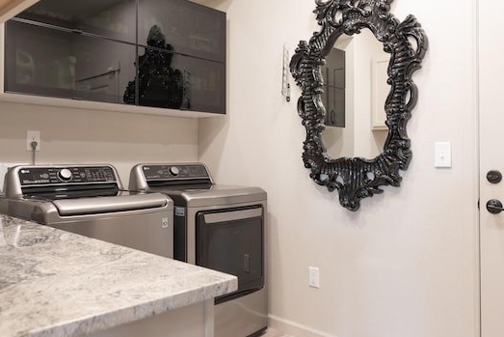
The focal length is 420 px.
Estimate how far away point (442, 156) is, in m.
2.049
